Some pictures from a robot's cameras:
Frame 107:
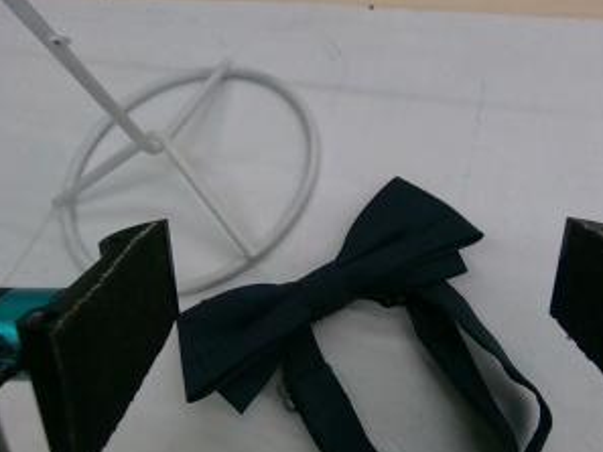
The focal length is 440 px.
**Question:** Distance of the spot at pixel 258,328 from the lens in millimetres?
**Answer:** 162

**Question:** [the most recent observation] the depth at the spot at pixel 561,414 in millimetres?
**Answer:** 146

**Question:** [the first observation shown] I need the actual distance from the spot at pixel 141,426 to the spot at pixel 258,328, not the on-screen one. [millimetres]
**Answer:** 63

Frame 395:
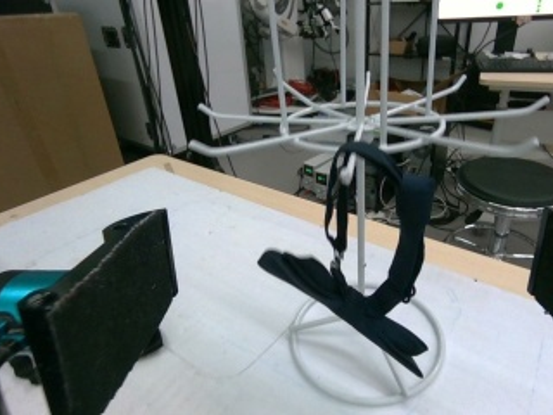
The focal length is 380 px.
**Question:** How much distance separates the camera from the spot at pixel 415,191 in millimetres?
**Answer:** 175

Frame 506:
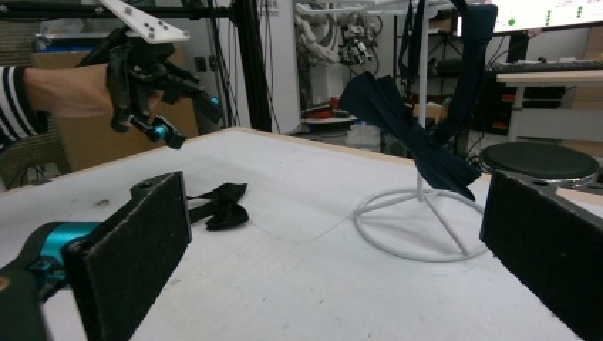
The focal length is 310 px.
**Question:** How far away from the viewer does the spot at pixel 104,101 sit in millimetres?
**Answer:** 357

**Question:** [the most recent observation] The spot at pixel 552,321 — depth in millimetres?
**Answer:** 200

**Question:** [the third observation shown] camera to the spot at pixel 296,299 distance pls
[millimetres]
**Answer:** 236

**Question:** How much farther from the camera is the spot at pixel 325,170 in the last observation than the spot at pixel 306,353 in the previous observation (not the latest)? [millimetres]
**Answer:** 144

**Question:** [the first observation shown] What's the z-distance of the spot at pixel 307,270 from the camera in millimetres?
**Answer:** 190

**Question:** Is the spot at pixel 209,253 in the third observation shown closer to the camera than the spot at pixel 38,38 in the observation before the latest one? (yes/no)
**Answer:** Yes.

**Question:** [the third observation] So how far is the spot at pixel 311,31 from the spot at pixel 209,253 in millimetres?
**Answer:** 2856

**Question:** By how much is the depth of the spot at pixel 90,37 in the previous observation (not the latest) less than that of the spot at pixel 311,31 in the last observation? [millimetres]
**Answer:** 586

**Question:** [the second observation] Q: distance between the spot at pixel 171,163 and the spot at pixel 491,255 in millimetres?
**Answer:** 1055

